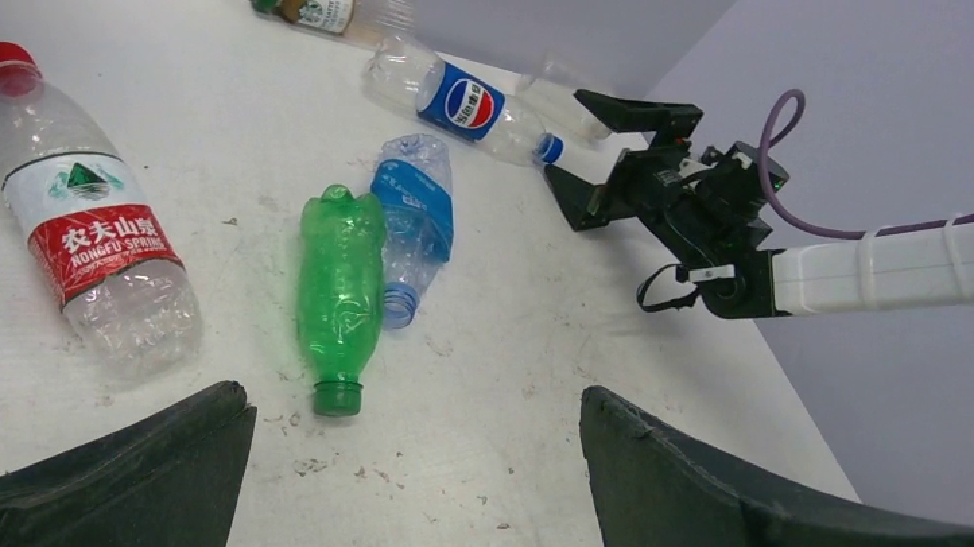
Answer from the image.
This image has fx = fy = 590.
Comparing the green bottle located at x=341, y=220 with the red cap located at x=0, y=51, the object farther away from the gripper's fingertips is the red cap.
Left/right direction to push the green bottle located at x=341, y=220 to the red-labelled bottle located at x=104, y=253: left.
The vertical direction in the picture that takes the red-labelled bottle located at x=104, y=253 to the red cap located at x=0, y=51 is up.
